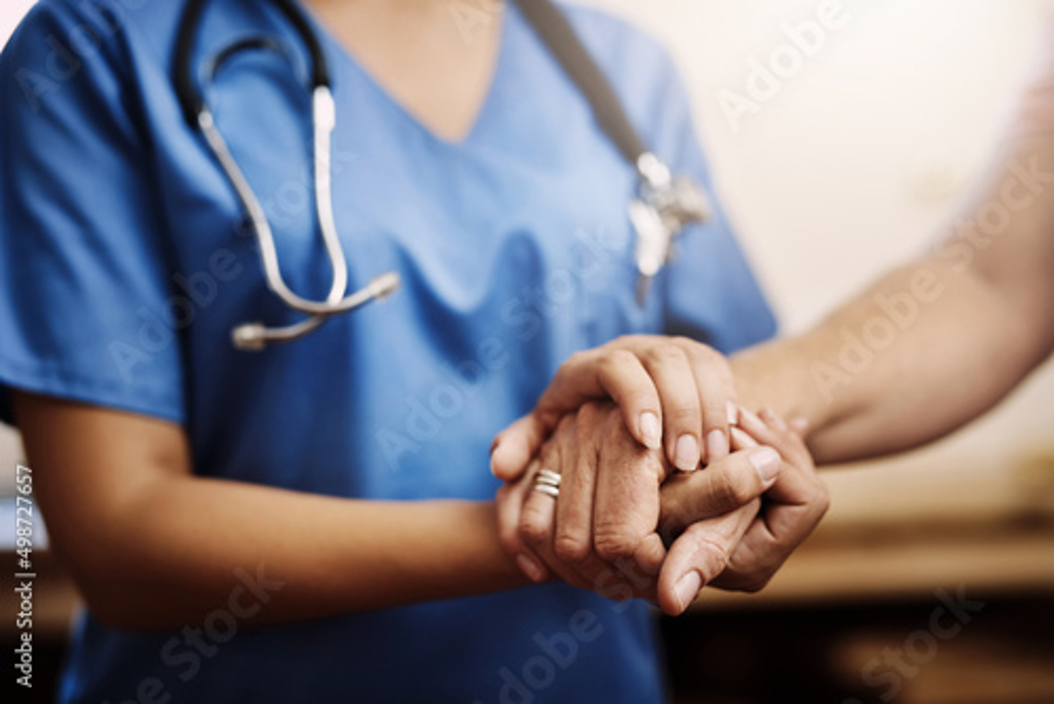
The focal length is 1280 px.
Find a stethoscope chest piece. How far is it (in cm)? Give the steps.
Position in the image: (662, 218)
Opposite edges: (641, 304), (669, 169)
Span in the image = √((669 - 641)² + (304 - 169)²) = 138 px
Physical span ≈ 6.5 cm
Depth = focal length · physical span / span in the image = 1280 · 6.5 / 138 = 60.3 cm
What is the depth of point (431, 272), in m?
0.57
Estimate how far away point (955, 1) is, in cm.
71.0
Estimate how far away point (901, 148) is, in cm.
74.8
